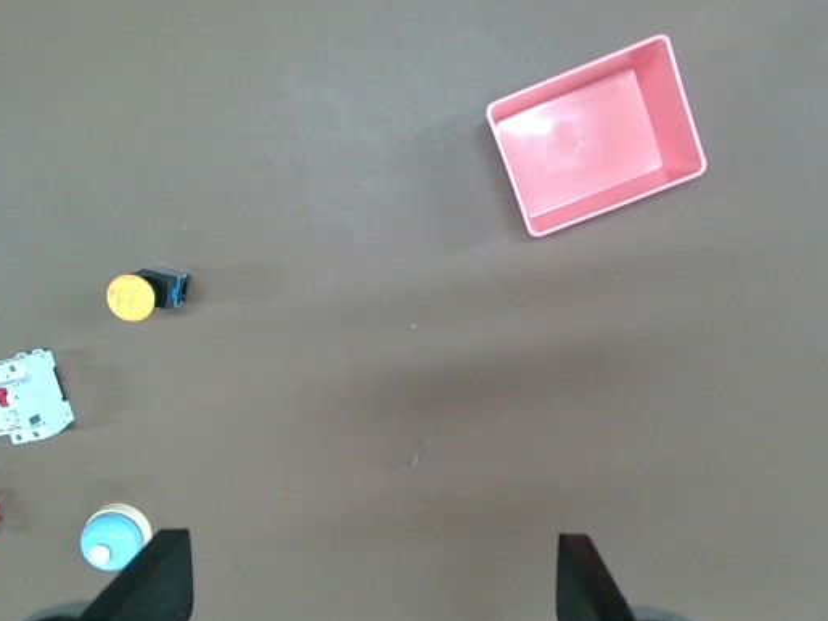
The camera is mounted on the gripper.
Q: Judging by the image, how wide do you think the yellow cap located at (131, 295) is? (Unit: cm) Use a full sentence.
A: Side to side, the width of the yellow cap located at (131, 295) is about 3.8cm.
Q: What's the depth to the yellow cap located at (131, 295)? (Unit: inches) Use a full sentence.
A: In camera coordinates, the yellow cap located at (131, 295) has a depth of 19.7in.
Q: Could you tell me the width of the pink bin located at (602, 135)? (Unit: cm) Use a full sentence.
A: The breadth of the pink bin located at (602, 135) is about 15.2cm.
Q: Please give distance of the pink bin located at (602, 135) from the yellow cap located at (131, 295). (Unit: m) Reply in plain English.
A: Straight-line distance, the pink bin located at (602, 135) to the yellow cap located at (131, 295): 0.416m.
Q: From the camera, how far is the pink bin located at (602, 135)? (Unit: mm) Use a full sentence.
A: From where the picture was taken, the pink bin located at (602, 135) is about 537mm away.
